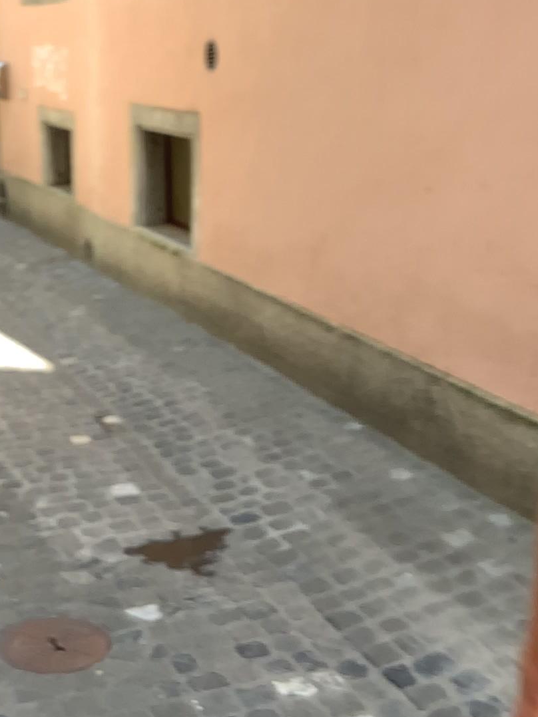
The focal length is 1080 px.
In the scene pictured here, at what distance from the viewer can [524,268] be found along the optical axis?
3419 mm

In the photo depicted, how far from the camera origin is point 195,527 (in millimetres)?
3608

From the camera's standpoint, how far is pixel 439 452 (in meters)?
3.96

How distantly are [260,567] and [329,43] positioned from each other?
87.8 inches

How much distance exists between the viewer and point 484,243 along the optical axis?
359 centimetres

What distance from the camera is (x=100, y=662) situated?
108 inches

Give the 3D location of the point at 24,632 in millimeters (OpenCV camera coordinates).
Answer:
(-644, 723, 2861)

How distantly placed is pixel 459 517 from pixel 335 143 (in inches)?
66.8

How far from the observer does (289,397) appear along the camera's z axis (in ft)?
15.6

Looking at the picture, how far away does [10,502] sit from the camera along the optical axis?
373cm

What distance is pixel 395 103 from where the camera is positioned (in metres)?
4.01

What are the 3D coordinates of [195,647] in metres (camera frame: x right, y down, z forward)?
(-0.19, 0.76, 2.86)

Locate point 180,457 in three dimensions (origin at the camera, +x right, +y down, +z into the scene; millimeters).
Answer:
(-344, 383, 4172)

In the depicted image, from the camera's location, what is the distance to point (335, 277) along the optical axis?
4.56 meters
